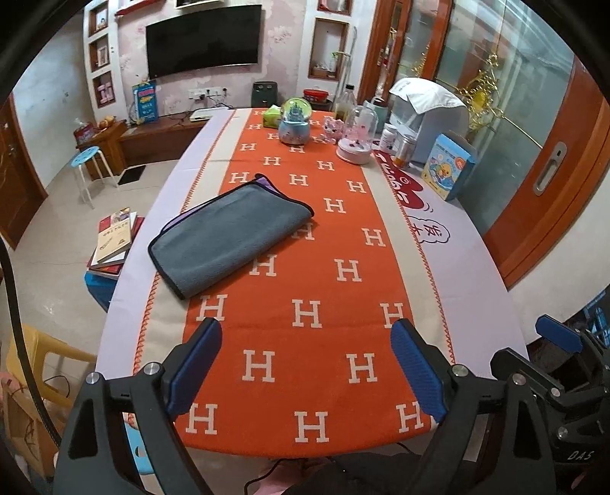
How much distance separates the camera from the spot at column 374, row 437? Answer in a sentence.

The estimated depth of the spot at column 374, row 437 from the camera is 24.6 cm.

Can you measure the spot at column 299, row 303 to the spot at column 374, row 437? Answer in a sentence.

A straight line from the spot at column 299, row 303 to the spot at column 374, row 437 would be 24.2 cm long.

Distance of the spot at column 142, row 115 from the lens? Answer in a sentence.

Measured from the camera, the spot at column 142, row 115 is 163.2 cm away.

Need depth of the spot at column 305, row 349 from the camera. Answer in a sentence.

The picture puts the spot at column 305, row 349 at a depth of 32.4 cm.

